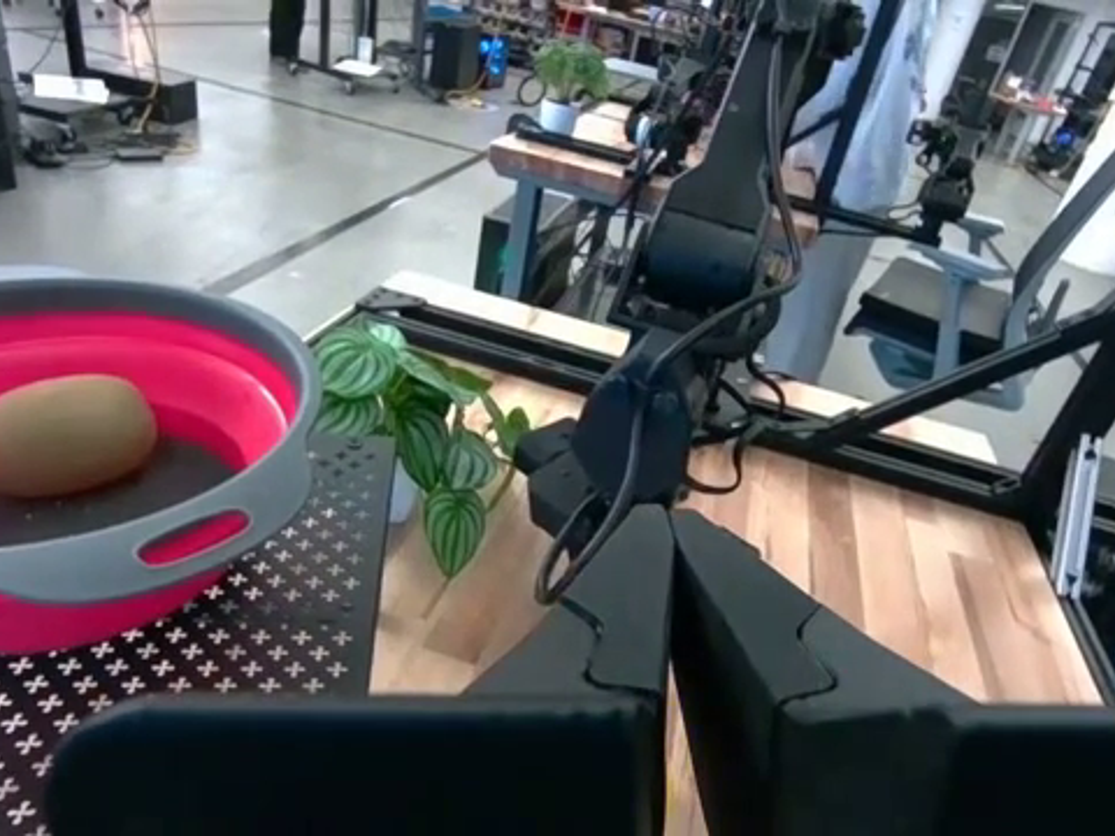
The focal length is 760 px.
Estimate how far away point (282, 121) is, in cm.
453.7
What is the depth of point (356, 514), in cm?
37.6
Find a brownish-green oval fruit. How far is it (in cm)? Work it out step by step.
Position in the image: (63, 433)
Endpoints: (45, 382), (72, 490)
Size in the image = √((72 - 45)² + (490 - 382)²) = 111 px
Real size ≈ 4.9 cm
Distance = focal length · real size / size in the image = 760 · 4.9 / 111 = 33.5 cm
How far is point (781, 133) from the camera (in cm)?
44.8
